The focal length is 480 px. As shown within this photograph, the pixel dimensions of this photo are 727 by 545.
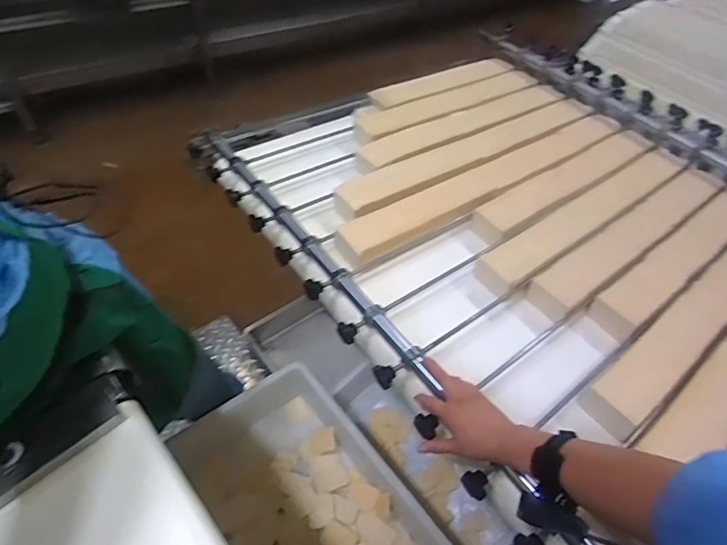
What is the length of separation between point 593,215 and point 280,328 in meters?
1.324

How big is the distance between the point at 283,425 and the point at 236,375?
0.554 meters

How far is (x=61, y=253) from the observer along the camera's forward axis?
723 mm

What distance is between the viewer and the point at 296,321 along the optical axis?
6.371 feet

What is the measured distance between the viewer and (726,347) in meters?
0.732

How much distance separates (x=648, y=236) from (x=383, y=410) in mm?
998

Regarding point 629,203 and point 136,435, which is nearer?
point 136,435

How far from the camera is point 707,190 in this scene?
3.346 ft

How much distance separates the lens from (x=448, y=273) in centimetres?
86.4

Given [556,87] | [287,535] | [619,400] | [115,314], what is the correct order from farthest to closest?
[556,87], [287,535], [115,314], [619,400]

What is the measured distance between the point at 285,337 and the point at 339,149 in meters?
1.003

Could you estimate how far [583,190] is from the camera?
0.992 meters

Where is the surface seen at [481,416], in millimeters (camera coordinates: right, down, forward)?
(149, 182, 598)

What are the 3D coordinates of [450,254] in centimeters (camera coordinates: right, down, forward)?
(17.3, -3.5, 93.9)

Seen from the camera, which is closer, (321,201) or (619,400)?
(619,400)

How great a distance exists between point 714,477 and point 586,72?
1434 mm

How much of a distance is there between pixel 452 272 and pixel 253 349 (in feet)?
3.658

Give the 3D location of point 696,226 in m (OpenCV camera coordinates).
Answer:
(0.683, -0.095, 0.939)

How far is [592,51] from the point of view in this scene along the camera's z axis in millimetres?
1932

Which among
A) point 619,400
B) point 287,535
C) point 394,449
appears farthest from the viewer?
point 394,449

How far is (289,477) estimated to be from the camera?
1190 mm

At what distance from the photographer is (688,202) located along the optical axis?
99.2 centimetres

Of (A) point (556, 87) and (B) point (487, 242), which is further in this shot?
(A) point (556, 87)
